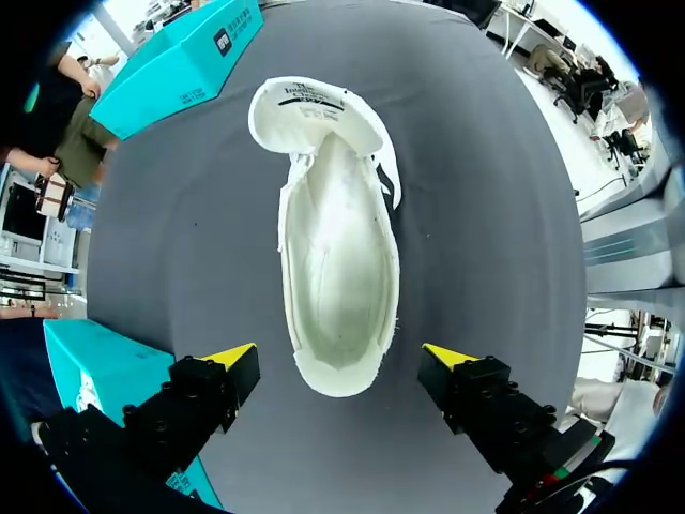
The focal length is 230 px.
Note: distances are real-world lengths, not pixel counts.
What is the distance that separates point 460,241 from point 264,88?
0.773 feet

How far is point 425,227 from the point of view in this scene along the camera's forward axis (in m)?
0.232

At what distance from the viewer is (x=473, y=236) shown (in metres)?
0.229

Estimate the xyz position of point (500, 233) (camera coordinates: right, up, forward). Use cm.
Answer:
(19.8, 3.5, 22.9)

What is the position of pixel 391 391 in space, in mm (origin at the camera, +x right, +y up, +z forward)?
(55, -140, 213)

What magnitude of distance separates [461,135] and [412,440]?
0.406 meters

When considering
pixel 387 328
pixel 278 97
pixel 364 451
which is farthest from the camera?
pixel 364 451

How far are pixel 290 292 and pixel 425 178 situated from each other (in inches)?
7.94

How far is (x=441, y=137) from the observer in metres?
0.246

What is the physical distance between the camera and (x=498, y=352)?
0.697 feet

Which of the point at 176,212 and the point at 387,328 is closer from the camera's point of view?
the point at 387,328

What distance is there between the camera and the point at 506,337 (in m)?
0.214

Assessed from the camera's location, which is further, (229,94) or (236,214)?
(229,94)

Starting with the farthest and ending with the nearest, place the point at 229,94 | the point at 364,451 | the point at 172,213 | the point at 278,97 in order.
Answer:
the point at 229,94
the point at 172,213
the point at 364,451
the point at 278,97

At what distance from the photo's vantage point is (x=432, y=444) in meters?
0.201

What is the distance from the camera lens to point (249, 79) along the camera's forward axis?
0.885 ft

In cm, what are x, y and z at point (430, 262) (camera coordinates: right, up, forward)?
(9.6, 0.0, 22.8)

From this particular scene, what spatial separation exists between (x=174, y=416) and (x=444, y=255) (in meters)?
0.252

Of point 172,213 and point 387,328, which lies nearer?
point 387,328

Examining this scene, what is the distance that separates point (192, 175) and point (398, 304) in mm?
314

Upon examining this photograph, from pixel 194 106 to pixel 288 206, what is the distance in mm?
365

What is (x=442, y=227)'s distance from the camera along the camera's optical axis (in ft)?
0.760

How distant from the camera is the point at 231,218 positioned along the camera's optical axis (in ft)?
0.785
